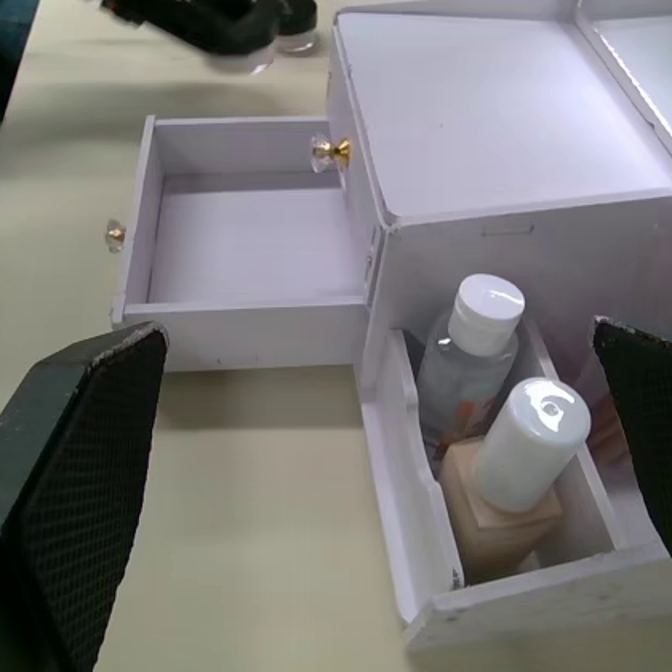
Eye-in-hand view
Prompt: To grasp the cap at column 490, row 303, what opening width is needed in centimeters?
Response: around 2.1 centimeters

